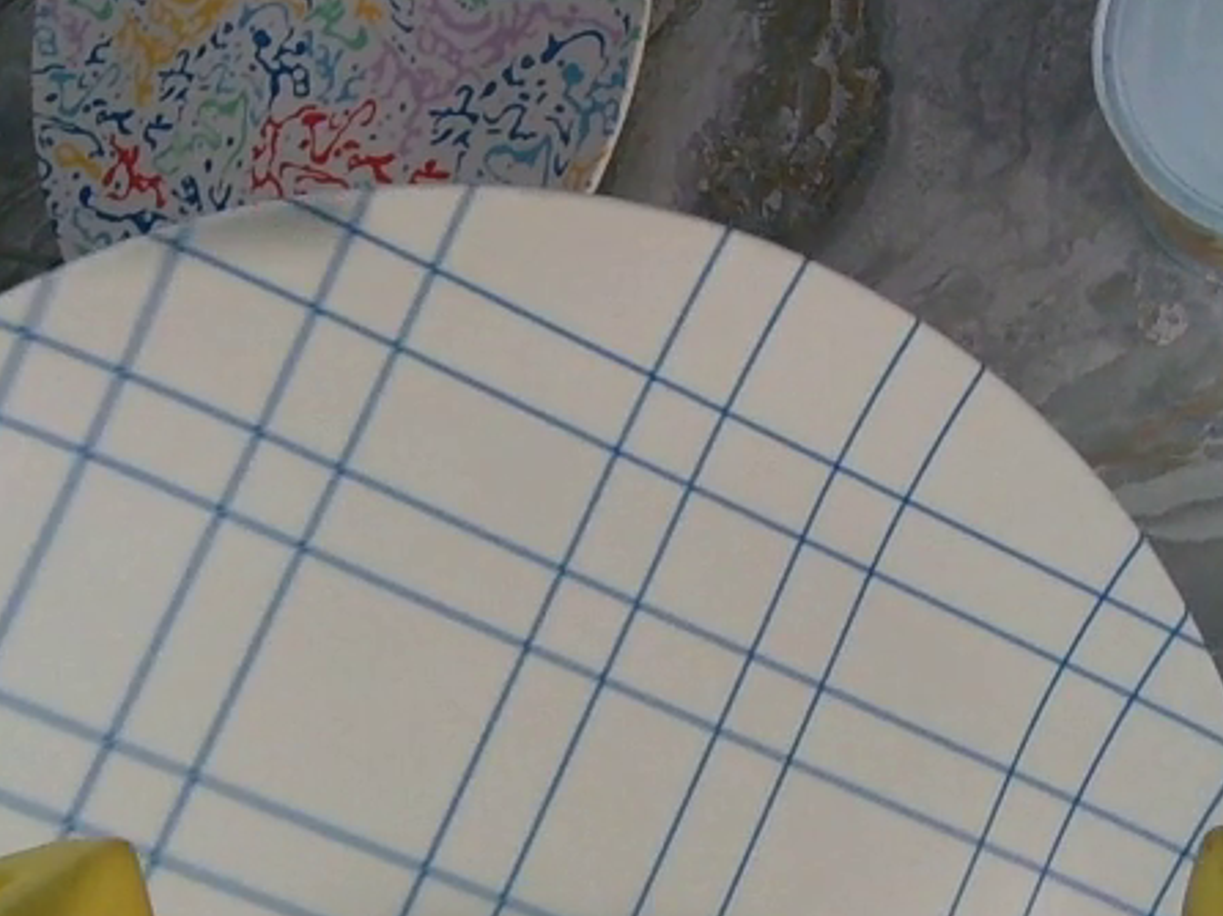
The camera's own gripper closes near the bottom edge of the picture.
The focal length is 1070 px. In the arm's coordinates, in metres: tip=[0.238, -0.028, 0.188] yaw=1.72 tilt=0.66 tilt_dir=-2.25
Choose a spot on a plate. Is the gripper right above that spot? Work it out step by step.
Plate: pixel (286, 6)
Going straight down, the gripper lands at: (914, 717)
Error right in the image: about -0.216 m
Error up in the image: about 0.198 m
Image right, in the arm's axes = (cos(yaw), sin(yaw)) = (cos(1.72), sin(1.72)) = (-0.149, 0.989)
Image up, in the arm's axes = (-sin(yaw), cos(yaw)) = (-0.989, -0.149)
Move = error right * image right + error up * image up = -0.216 * (-0.149, 0.989) + 0.198 * (-0.989, -0.149) = (-0.164, -0.243) m
Goal = tip + move = (0.238, -0.028) + (-0.164, -0.243) = (0.074, -0.271) m
Length of the move = sqrt((-0.164)^2 + (-0.243)^2) = 0.293 m
Lined up (within 0.02 m)? 0.293 >= 0.02, so no
